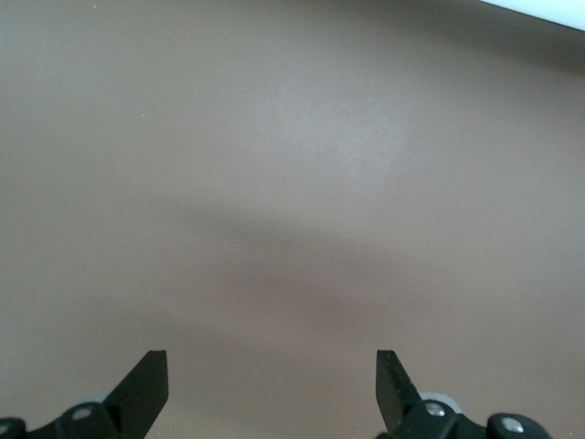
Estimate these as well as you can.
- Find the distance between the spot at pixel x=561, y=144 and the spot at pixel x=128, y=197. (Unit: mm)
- 658mm
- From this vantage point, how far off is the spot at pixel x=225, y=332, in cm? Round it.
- 58cm
